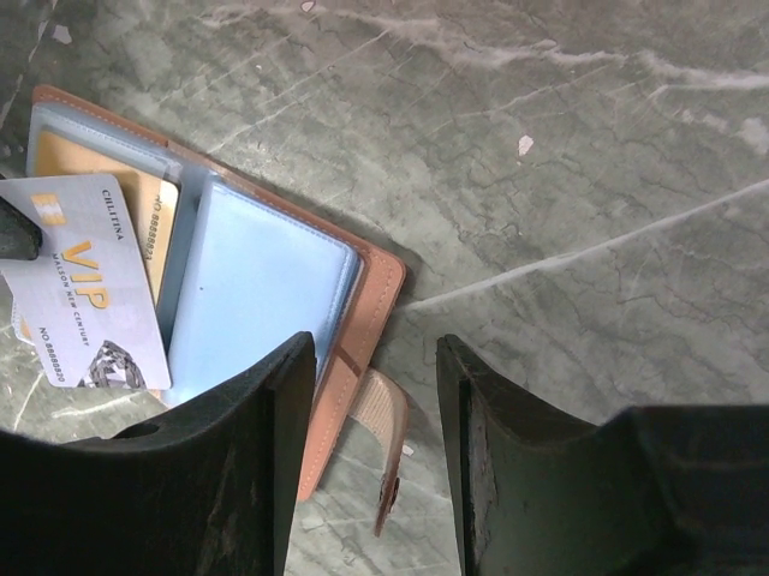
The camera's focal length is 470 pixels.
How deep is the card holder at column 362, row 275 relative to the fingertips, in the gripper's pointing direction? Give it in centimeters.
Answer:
1.4 centimeters from the fingertips.
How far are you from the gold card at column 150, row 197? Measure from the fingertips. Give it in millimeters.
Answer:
Looks like 94 millimeters.
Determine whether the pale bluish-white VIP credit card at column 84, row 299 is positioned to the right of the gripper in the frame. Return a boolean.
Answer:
false
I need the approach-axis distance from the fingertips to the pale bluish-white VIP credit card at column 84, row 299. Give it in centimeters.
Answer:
The pale bluish-white VIP credit card at column 84, row 299: 2.5 centimeters.
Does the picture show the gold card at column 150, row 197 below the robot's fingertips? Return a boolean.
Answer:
False.
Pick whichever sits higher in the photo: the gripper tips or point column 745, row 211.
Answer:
In the photo, point column 745, row 211 appears higher than the gripper tips.
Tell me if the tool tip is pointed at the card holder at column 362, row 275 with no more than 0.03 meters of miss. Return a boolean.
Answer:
true
